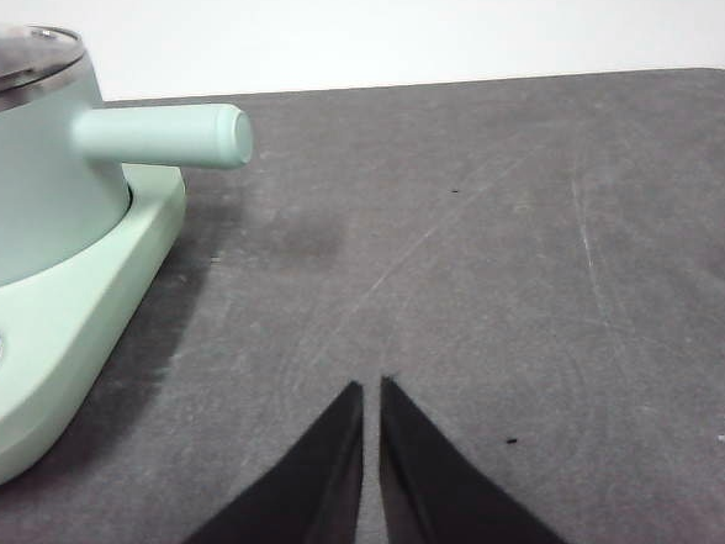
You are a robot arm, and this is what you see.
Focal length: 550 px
- How much extra distance from the camera does the surface at <205, 186> have compared with the surface at <392, 410>?
[a] 0.27 meters
[b] 0.38 meters
[c] 0.53 meters
- [b]
- does the camera sit more than 0.17 meters from the surface at <448, 344>
[a] Yes
[b] No
- [a]
- Checking: how far is the surface at <561, 253> from the surface at <205, 186>?
[a] 0.78 meters
[b] 1.26 meters
[c] 0.30 meters
[d] 0.48 meters
- [c]
- Estimate the distance that separates the surface at <146, 144> and the surface at <392, 410>.
[a] 0.14 meters
[b] 0.22 meters
- [b]
- What depth would a depth sensor at the camera report for the surface at <57, 400>?
[a] 0.23 meters
[b] 0.64 meters
[c] 0.14 meters
[d] 0.38 meters
- [a]
- Find the depth of the surface at <561, 253>.
[a] 0.14 meters
[b] 0.37 meters
[c] 0.23 meters
- [b]
